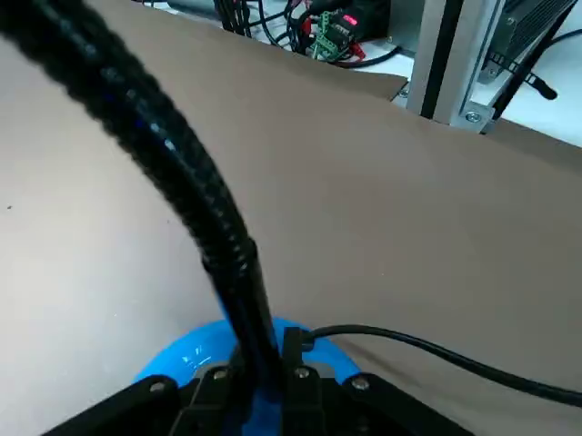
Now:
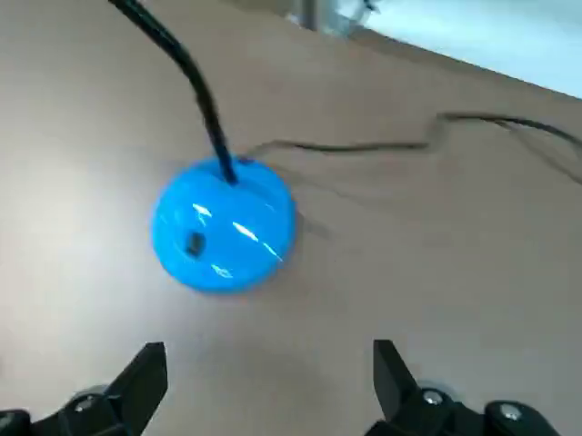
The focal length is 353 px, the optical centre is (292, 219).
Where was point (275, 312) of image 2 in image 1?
out of view
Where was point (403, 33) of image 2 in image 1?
out of view
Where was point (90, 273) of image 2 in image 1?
out of view
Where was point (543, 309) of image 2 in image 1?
out of view
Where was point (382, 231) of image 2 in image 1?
out of view
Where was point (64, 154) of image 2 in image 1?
[25, 277]
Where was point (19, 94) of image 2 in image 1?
[14, 176]
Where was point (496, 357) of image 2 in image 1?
out of view
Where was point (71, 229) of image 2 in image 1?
out of view
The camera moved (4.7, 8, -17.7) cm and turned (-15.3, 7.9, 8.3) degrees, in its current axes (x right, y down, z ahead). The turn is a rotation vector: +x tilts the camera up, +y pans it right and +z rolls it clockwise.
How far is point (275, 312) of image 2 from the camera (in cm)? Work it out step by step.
Same point in image 1: out of view, so can't triangulate
Depth by eye ~ 32.4 cm
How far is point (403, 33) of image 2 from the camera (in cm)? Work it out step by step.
Same point in image 1: out of view, so can't triangulate
Depth by eye ~ 43.6 cm
